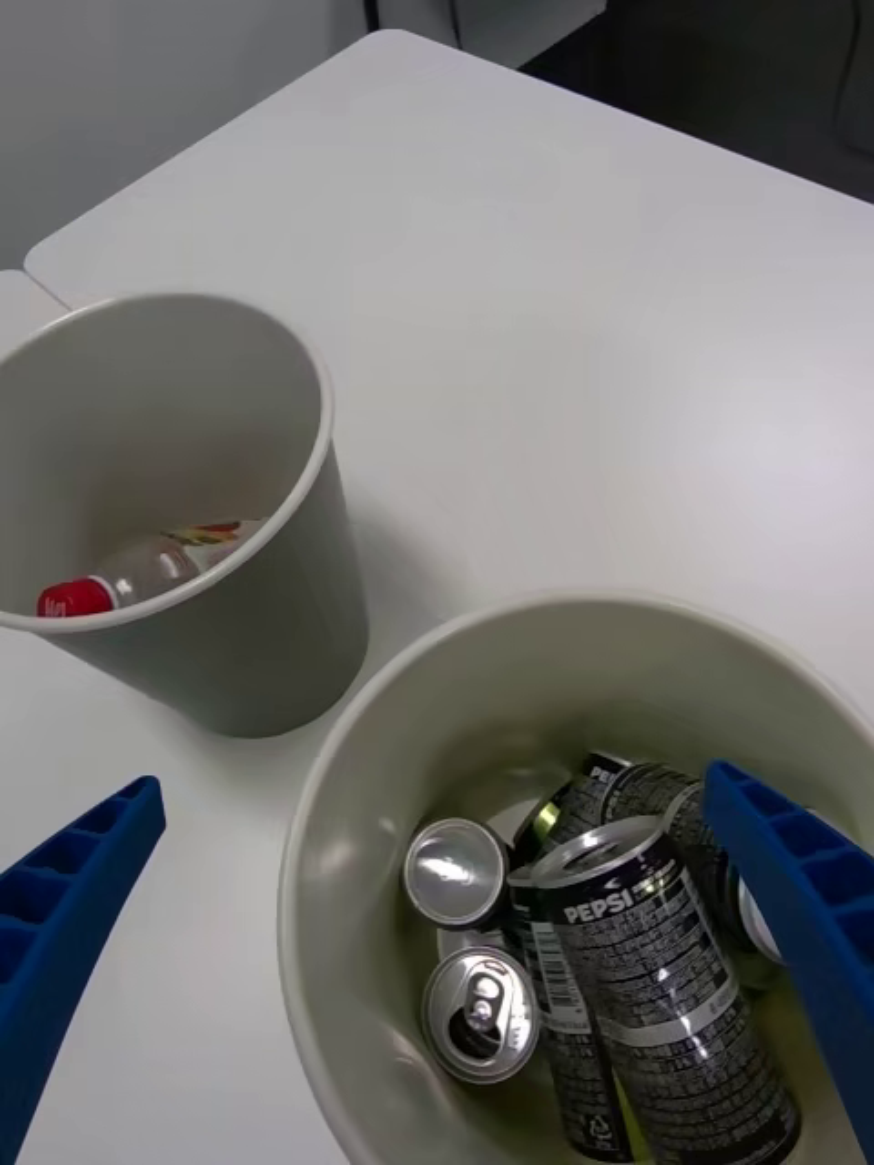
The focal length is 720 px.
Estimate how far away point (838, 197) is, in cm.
69.8
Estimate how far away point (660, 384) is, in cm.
60.5
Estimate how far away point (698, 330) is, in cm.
63.2
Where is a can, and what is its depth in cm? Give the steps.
Pixel: (629, 916)
Endpoints: (603, 1034), (732, 975)
Apparent size = √((732 − 603)² + (1034 − 975)²) = 142 px
Actual size ≈ 5.0 cm
Depth = focal length × actual size / apparent size = 720 × 5.0 / 142 = 25.4 cm
